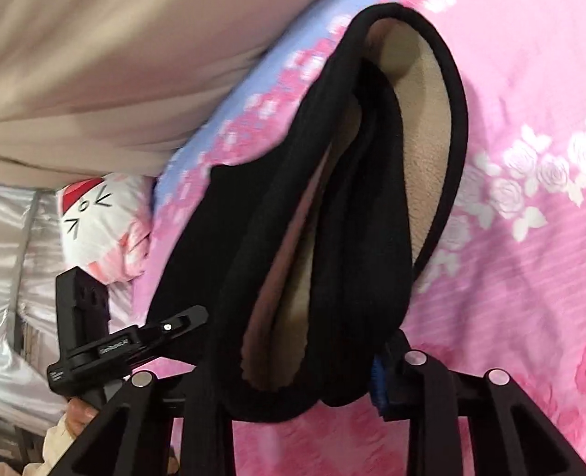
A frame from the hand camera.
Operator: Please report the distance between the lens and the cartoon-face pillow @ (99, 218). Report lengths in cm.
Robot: 68.5
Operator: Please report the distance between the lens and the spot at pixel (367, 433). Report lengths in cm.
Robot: 15.8
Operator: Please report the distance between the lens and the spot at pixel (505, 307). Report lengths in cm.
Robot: 11.8
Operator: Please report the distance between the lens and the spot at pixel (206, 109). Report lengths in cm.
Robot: 54.9
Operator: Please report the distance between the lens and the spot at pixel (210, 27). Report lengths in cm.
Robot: 30.8
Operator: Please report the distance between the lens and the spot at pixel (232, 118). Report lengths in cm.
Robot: 48.5
